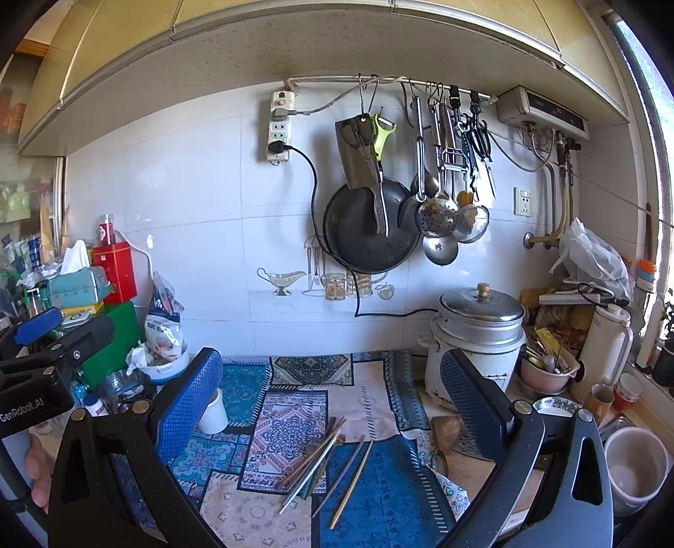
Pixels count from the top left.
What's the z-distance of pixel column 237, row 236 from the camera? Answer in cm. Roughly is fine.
67 cm.
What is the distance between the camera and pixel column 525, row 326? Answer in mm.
659 mm.
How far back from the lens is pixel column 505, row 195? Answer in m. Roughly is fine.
0.62 m.
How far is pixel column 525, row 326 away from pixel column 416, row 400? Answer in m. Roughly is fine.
0.44 m.
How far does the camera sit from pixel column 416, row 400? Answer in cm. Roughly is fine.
61 cm.
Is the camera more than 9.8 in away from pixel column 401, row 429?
Yes.
